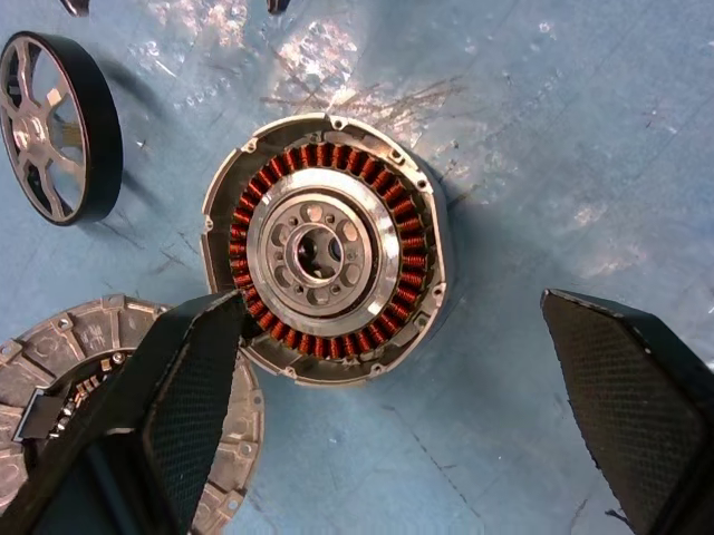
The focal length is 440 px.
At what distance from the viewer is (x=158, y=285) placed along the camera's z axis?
0.720 feet

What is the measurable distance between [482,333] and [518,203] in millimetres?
50

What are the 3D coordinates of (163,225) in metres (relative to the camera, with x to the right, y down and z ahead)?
(-0.094, -0.022, 0.212)

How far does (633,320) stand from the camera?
7.4 centimetres

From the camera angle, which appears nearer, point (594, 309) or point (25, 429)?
point (594, 309)

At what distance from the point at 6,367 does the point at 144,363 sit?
0.405 ft

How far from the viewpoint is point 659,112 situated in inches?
5.36

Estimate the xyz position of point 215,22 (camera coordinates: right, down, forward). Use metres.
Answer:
(-0.061, -0.107, 0.187)

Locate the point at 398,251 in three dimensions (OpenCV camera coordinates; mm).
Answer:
(14, -7, 145)

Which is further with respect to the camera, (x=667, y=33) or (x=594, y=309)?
(x=667, y=33)

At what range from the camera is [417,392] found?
18.0cm

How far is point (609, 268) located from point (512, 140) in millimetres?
55

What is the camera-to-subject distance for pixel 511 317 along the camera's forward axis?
0.161 meters

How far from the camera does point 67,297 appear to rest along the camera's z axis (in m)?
0.247

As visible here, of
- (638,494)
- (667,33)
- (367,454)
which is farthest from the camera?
(367,454)

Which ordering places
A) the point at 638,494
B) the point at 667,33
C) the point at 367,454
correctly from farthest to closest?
the point at 367,454
the point at 667,33
the point at 638,494

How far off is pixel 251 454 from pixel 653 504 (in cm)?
12.0

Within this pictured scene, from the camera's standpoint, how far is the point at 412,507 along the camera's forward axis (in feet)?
0.620

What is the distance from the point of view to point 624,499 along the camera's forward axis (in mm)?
75

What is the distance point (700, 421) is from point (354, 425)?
15.1 cm

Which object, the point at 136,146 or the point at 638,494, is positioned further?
the point at 136,146

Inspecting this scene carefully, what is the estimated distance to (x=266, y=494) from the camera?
217mm

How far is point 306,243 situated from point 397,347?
0.163ft
